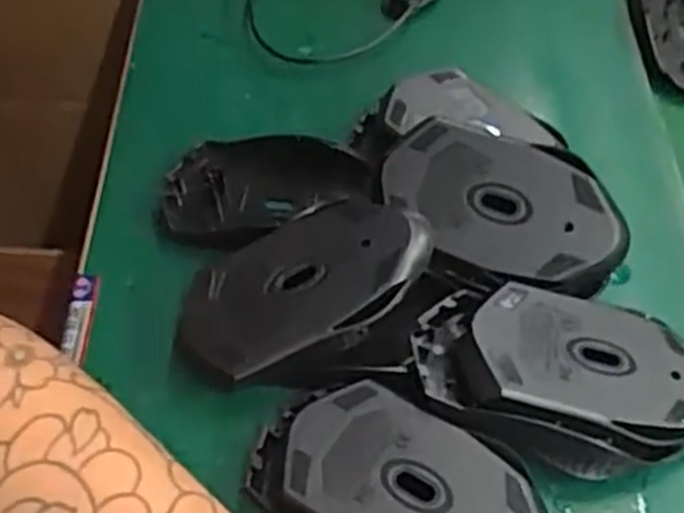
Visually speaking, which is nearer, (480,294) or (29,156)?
(480,294)

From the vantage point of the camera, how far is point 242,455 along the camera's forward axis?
14.45 inches

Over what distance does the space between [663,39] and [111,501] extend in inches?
16.75

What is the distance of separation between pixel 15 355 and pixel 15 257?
1.185 ft

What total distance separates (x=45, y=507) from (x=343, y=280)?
5.66 inches

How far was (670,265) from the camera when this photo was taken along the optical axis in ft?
1.351

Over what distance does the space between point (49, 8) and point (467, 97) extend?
59.3cm

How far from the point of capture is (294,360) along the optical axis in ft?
1.198

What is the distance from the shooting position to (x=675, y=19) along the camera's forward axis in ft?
1.793

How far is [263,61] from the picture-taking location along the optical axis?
51.5cm

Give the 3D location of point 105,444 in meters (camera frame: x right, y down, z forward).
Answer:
(-0.080, 0.064, 0.304)

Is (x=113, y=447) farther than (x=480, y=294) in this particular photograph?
No

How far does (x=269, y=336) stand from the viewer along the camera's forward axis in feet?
1.208

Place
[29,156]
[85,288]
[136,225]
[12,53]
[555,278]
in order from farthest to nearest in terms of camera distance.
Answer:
[29,156]
[12,53]
[136,225]
[85,288]
[555,278]

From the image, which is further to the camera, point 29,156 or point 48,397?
point 29,156

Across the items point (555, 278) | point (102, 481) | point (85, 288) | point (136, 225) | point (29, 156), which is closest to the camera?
point (102, 481)

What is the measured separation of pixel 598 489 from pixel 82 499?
20.1cm

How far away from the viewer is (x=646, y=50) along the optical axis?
1.690ft

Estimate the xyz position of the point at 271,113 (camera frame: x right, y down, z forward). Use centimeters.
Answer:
(-4.0, -8.3, 51.5)

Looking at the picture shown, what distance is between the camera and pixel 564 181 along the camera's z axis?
0.387m

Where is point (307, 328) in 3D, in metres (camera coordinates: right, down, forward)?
(-0.014, 0.030, 0.364)

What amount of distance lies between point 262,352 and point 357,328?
4.1 centimetres

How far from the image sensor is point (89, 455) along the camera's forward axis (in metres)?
0.300
